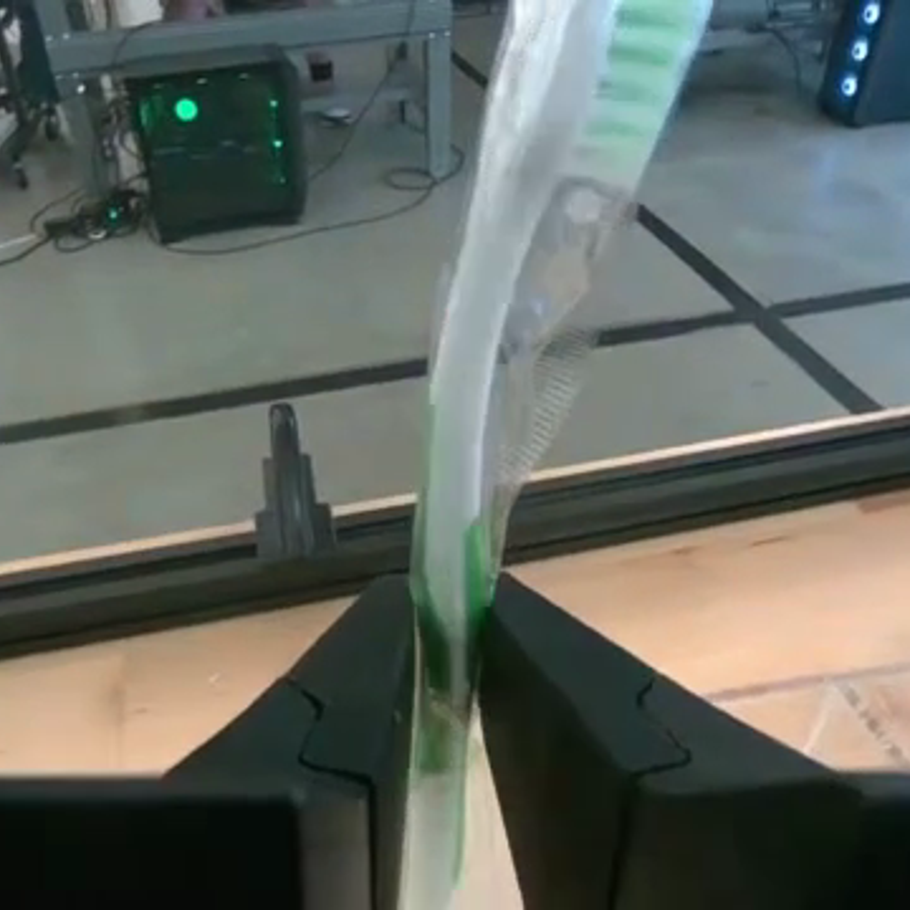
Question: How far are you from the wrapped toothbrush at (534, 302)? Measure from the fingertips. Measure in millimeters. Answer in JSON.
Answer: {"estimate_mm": 43}

